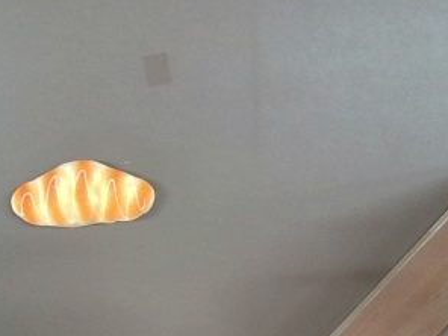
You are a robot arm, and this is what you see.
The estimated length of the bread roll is 5 inches.
